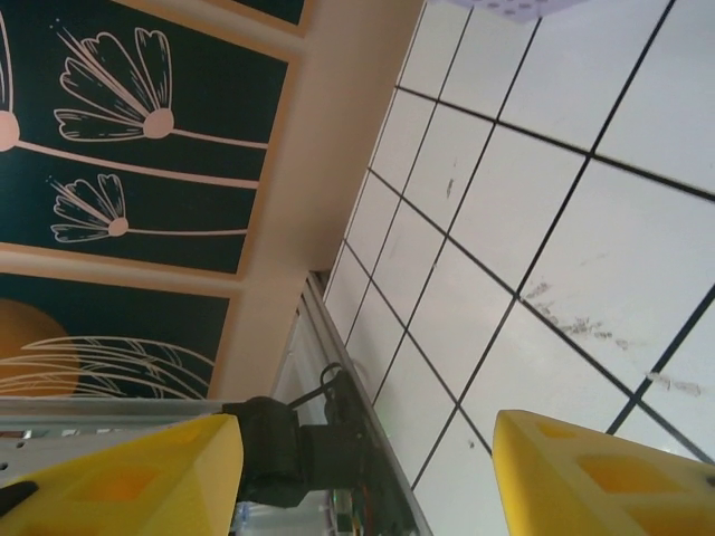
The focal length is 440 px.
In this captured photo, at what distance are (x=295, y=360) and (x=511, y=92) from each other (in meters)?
0.503

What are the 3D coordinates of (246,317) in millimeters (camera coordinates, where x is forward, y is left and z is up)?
(706, 177, -72)

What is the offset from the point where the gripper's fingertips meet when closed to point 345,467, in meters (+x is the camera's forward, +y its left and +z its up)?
(0.327, 0.013, -0.152)

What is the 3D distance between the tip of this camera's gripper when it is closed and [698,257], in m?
0.196

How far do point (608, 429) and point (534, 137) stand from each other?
0.192 m

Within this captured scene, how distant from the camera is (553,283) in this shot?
0.904ft

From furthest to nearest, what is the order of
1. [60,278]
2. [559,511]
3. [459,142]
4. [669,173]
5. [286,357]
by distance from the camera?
1. [286,357]
2. [60,278]
3. [459,142]
4. [669,173]
5. [559,511]

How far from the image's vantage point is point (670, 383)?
0.207 metres

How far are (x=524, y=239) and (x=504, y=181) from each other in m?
0.052

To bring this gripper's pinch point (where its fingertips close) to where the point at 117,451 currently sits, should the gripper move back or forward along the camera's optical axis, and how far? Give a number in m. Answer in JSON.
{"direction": "back", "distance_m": 0.020}

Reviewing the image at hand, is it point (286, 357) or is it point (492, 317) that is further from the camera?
point (286, 357)

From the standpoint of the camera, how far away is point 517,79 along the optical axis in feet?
1.079

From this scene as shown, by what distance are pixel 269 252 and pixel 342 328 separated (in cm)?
18.4

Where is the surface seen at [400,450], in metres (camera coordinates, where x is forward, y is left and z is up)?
(0.403, -0.040, -0.163)

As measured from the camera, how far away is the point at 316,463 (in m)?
0.408

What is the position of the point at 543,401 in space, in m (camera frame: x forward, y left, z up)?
(0.270, -0.115, -0.079)

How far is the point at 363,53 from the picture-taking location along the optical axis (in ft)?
1.832

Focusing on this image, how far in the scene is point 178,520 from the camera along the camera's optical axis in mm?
64

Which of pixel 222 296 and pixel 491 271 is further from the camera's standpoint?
pixel 222 296

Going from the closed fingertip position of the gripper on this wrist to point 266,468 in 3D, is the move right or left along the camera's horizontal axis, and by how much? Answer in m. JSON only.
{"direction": "left", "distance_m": 0.079}

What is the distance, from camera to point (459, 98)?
1.294ft

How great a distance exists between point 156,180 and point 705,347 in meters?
0.573

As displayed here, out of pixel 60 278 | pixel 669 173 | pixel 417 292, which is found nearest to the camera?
pixel 669 173

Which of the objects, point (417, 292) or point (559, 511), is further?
point (417, 292)

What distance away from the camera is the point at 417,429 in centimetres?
38.5

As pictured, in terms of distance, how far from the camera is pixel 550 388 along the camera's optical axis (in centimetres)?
26.7

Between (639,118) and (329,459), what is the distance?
36.3 cm
